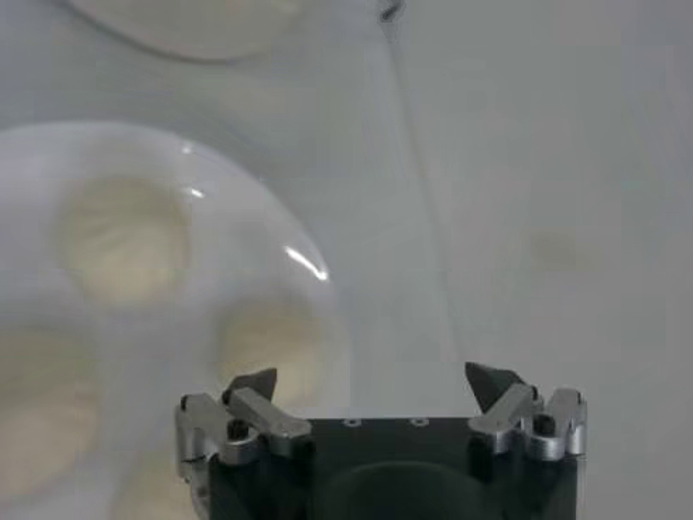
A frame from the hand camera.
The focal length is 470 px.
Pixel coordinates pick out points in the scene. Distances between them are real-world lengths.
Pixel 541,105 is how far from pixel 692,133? 138 millimeters
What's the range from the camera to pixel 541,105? 474 millimeters
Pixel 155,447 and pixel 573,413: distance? 244 millimeters
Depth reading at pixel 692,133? 387 millimeters
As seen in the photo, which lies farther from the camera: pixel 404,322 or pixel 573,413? pixel 404,322
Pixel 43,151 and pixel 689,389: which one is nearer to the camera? pixel 43,151
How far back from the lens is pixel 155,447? 287 millimeters
